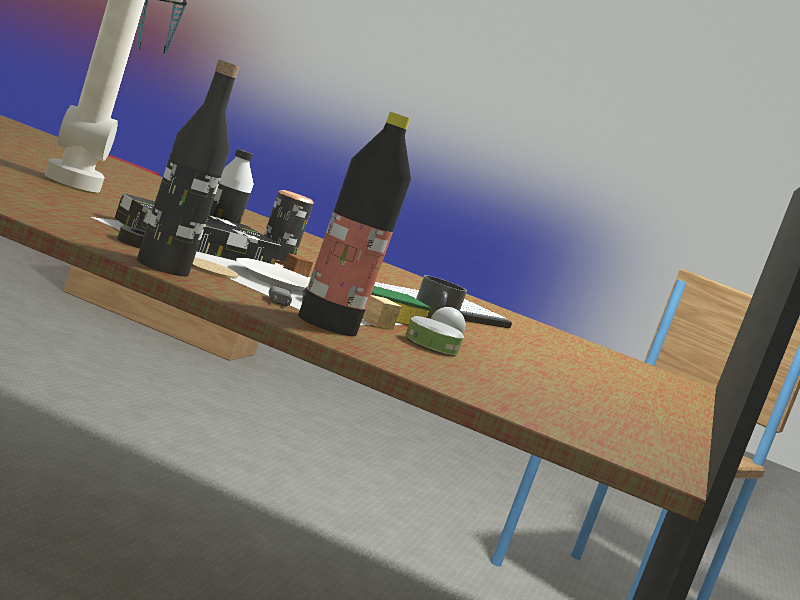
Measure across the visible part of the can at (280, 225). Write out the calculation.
True span ≈ 6.3 cm
Endpoints: (268, 221), (302, 233)
Span in pixels = √((302 − 268)² + (233 − 221)²) = 36 px
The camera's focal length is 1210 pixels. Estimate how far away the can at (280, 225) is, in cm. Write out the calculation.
Distance from the camera = focal length × true span ÷ span in pixels = 1210 × 6.3 ÷ 36 = 211.8 cm
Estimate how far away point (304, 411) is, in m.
3.872
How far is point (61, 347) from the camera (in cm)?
362.2
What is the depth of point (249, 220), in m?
2.602
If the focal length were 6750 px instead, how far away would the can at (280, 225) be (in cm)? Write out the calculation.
Distance from the camera = focal length × true span ÷ span in pixels = 6750 × 6.3 ÷ 36 = 1181.2 cm
